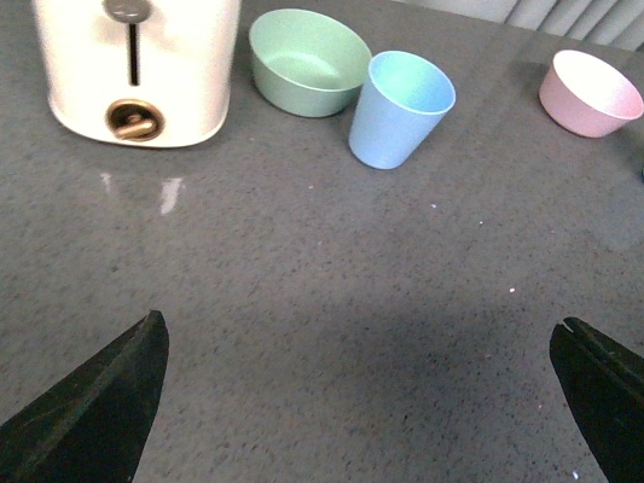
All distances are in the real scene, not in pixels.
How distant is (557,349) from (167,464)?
231 millimetres

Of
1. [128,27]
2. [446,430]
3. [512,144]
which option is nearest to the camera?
[128,27]

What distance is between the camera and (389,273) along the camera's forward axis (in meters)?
0.378

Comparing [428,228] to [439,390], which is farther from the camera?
[428,228]

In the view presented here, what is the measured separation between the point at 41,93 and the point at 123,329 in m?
0.216

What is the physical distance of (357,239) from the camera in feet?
1.275

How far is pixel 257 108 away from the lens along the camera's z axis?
1.442 ft

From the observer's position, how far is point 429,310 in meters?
0.369

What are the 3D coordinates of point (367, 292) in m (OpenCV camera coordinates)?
(0.034, 0.038, 0.363)

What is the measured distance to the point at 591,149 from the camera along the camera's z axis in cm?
56.0

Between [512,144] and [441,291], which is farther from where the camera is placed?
[512,144]

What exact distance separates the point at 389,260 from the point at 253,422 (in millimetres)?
165

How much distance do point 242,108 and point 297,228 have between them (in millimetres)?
136

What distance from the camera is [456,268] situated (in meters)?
0.401

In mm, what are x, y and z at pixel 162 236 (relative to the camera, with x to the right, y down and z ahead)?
(-113, -4, 338)

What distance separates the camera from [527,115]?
564 millimetres

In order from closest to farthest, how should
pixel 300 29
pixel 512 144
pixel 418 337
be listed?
1. pixel 418 337
2. pixel 300 29
3. pixel 512 144

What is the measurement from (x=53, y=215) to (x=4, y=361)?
102 millimetres

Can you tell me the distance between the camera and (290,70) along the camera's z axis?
0.478m

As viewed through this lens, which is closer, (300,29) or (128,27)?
(128,27)

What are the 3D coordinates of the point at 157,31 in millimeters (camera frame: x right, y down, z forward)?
(-97, -123, 278)

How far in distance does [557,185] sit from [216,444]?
1.376 feet

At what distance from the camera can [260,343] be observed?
31.7cm
